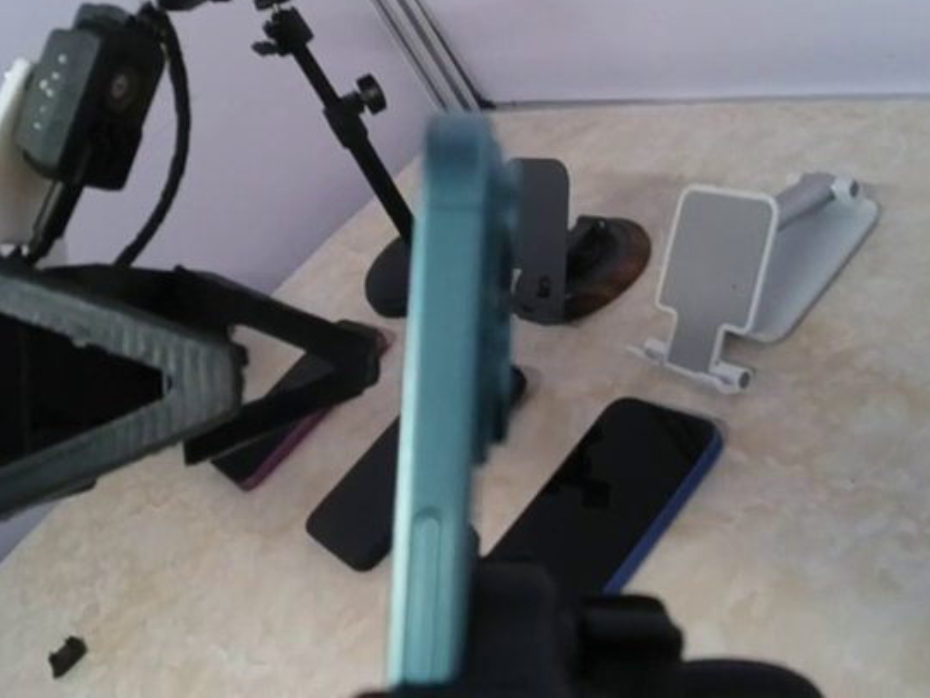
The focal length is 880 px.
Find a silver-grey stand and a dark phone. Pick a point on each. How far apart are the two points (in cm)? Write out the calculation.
Silver-grey stand: pixel (755, 257), depth ≈ 40.6 cm
Dark phone: pixel (632, 473), depth ≈ 39.8 cm
Gap across the image ≈ 11.7 cm
Depth gap = 40.6 - 39.8 = 0.8 cm
Distance = √(gap across the image² + depth gap²) = √(11.7² + 0.8²) = 11.7 cm
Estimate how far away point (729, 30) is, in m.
0.631
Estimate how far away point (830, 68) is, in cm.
58.7
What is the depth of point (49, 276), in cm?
19.3
